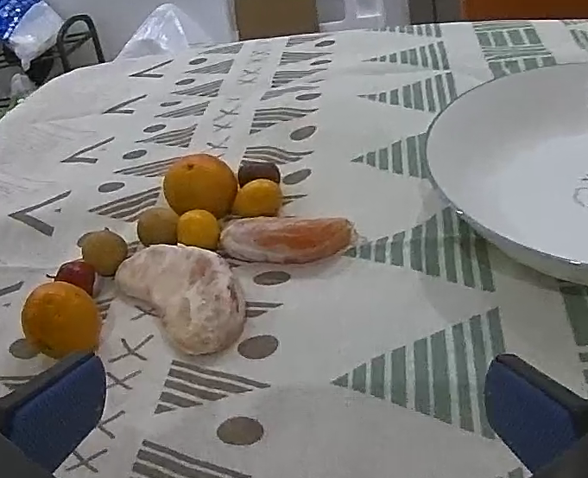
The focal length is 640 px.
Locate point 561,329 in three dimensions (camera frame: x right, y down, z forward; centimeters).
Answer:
(11.7, 4.1, 26.4)

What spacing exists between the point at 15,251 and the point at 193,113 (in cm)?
18.6

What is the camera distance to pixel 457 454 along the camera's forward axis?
0.225 m

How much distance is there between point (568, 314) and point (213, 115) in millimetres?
315

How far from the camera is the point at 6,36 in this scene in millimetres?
1808

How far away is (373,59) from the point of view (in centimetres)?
53.5

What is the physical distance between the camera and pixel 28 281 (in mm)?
367

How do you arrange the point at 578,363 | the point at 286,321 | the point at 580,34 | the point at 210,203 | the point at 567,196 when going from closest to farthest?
1. the point at 578,363
2. the point at 286,321
3. the point at 567,196
4. the point at 210,203
5. the point at 580,34

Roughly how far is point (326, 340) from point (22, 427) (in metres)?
0.196

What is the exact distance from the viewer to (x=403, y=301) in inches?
11.68

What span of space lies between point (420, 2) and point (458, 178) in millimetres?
1563

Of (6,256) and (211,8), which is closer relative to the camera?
(6,256)

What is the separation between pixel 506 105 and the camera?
0.375 metres

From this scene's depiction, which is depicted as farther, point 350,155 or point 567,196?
point 350,155

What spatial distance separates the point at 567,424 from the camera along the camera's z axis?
9.9 cm

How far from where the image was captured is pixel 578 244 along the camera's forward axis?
0.297 metres

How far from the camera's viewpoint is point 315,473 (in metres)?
0.230

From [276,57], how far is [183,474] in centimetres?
43.3

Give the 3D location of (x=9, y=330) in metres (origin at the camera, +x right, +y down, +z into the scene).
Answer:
(-0.156, 0.052, 0.329)

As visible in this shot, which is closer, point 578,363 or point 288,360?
point 578,363

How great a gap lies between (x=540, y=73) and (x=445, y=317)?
19.4cm

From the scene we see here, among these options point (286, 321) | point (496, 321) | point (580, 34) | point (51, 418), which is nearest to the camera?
point (51, 418)

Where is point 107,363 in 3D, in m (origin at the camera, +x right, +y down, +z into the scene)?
(-0.090, 0.061, 0.299)
